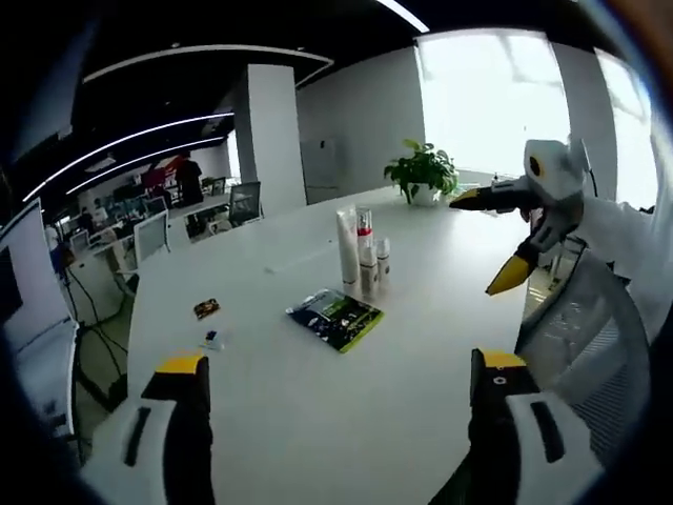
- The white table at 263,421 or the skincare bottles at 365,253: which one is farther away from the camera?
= skincare bottles
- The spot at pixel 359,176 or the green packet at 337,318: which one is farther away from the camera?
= spot at pixel 359,176
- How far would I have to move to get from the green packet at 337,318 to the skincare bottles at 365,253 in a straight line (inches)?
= 5.2
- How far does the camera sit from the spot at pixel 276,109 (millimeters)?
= 2477
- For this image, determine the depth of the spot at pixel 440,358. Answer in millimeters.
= 289
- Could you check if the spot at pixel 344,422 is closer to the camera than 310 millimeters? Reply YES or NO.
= YES.
